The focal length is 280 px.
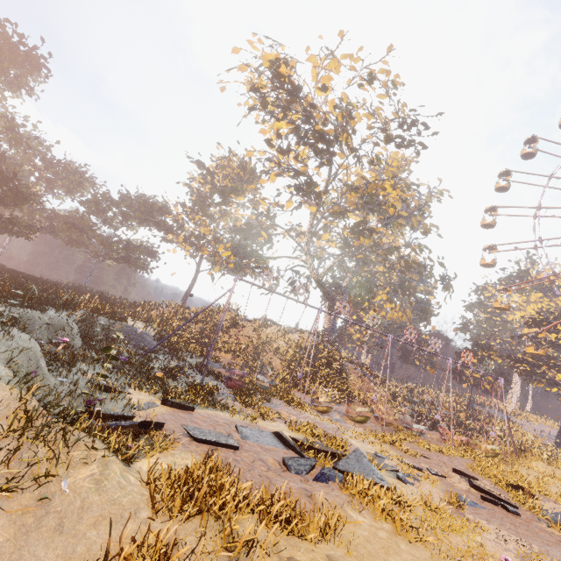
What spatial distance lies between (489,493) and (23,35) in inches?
2248

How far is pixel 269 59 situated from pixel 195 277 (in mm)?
39151

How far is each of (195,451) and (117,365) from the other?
617 centimetres

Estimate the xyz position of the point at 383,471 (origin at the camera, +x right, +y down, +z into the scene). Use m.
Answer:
(3.86, 7.14, 10.50)

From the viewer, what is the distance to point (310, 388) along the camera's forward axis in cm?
2239

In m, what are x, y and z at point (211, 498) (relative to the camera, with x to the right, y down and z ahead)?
(-1.28, 4.04, 5.20)

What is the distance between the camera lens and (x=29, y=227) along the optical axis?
91.1ft

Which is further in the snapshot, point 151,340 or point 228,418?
point 151,340

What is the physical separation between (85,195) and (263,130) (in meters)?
41.5

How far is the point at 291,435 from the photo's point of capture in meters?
11.1

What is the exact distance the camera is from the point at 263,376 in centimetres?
1956

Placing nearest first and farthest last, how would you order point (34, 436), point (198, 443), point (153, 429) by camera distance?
point (34, 436), point (153, 429), point (198, 443)

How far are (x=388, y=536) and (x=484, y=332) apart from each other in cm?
8159

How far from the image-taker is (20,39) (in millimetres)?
32719

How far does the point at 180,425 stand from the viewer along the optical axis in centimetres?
850

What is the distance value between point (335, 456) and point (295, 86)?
2301cm

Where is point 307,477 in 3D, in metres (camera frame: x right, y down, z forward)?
(0.76, 5.57, 7.95)

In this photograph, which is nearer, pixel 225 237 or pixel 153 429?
pixel 153 429

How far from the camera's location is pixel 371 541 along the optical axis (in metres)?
5.38

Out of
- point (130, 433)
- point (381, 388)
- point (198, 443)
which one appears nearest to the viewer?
point (130, 433)

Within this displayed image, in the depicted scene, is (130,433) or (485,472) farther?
(485,472)

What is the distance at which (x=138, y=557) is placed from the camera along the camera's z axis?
3389 millimetres

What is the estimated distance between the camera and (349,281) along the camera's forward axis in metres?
38.9
